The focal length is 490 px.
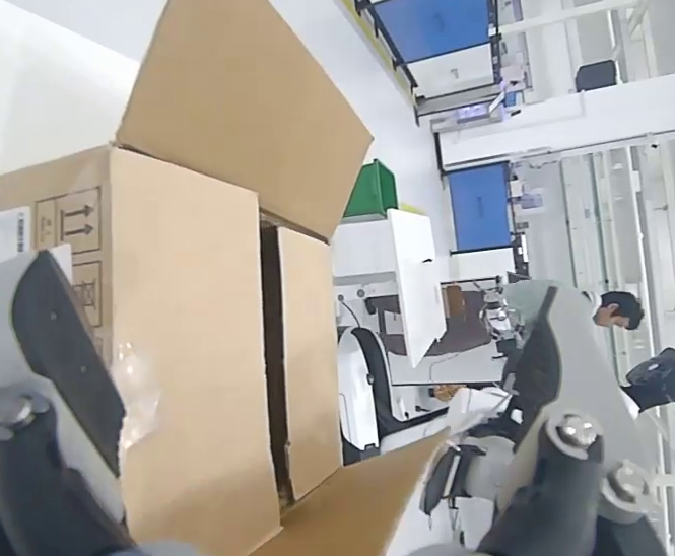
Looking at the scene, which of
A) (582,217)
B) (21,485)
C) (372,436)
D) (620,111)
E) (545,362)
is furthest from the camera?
(582,217)

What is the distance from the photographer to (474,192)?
6215mm

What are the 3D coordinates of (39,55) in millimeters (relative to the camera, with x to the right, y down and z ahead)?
(-246, -184, 372)

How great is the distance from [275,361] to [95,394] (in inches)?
12.15

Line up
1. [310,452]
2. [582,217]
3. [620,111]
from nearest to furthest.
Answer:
[310,452] < [620,111] < [582,217]

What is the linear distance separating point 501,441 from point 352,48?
361.4 cm

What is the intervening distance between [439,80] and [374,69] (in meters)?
1.376

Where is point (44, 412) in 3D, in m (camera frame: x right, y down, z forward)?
(-0.045, 0.021, 0.071)

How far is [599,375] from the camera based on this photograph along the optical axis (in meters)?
0.100

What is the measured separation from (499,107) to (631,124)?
4.417 ft

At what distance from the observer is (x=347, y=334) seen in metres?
2.185

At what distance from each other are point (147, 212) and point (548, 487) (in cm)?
23.0

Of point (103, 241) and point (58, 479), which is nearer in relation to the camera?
point (58, 479)

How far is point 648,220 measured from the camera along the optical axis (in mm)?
6127

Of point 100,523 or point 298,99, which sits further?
point 298,99

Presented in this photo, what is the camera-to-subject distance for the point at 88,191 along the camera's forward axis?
0.776ft

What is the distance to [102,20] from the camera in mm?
1291

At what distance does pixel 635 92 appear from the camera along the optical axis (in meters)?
5.081

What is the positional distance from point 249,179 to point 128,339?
0.158 meters

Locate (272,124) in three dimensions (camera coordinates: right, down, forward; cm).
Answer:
(-4.6, -11.1, 34.4)

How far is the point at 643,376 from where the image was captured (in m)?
1.879

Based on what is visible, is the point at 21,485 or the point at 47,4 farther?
the point at 47,4

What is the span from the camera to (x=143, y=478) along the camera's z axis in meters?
0.233
